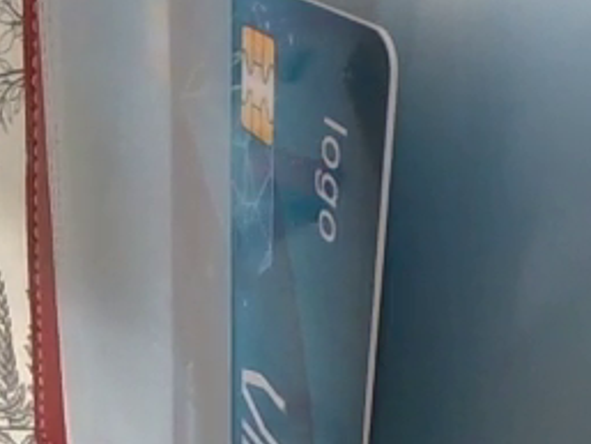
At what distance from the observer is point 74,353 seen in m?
0.163

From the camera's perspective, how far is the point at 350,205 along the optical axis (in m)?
0.098

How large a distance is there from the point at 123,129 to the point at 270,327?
4.4cm

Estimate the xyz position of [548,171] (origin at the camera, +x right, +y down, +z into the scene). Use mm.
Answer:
(26, -5, 90)

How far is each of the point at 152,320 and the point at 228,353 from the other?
0.024m

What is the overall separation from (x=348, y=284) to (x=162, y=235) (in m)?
0.042

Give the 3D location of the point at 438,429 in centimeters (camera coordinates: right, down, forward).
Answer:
(1.7, 2.5, 10.7)

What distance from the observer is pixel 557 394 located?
0.308 feet

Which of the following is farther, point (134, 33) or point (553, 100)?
point (134, 33)

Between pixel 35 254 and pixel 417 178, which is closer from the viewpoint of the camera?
pixel 417 178

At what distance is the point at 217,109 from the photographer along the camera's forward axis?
11.5 centimetres

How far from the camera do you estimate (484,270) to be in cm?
9.8

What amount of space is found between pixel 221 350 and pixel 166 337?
1.8 cm

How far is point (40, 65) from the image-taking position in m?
0.157

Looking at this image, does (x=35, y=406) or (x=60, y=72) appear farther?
(x=35, y=406)

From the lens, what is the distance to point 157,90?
12.9cm

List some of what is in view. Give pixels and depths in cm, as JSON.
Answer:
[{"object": "blue card", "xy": [304, 228], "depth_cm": 10.4}]

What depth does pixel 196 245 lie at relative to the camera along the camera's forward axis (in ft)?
0.408
